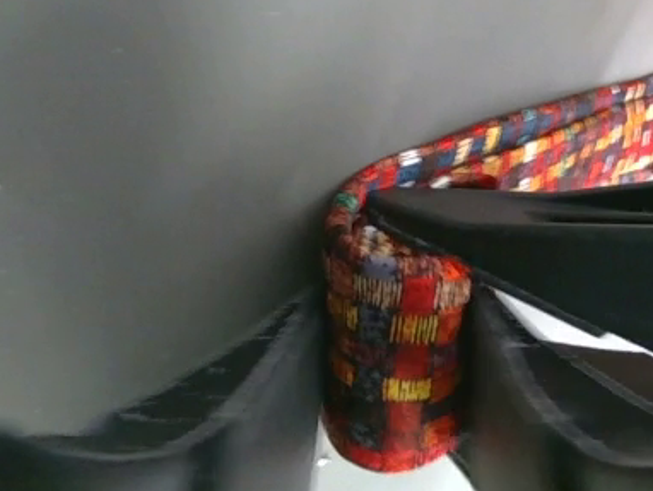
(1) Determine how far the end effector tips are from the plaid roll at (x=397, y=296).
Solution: 3.1 centimeters
